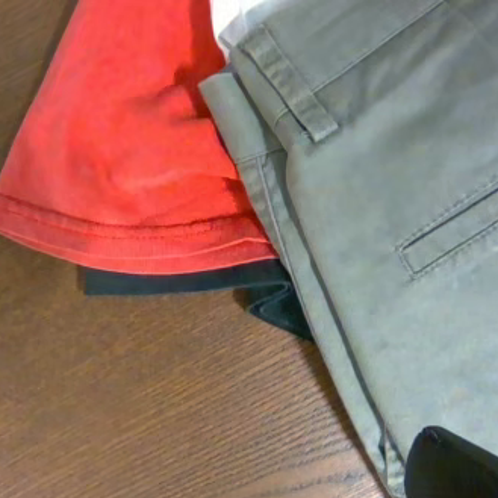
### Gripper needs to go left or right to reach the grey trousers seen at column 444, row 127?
Right, that's it.

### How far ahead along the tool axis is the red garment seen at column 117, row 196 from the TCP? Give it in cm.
That'd be 14 cm.

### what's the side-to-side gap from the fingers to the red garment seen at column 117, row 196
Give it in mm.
About 28 mm left, I think.

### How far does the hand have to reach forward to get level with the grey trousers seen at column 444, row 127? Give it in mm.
Something like 120 mm.

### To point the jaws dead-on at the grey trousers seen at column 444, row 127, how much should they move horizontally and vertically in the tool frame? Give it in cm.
It's 10 cm right and 4 cm up.

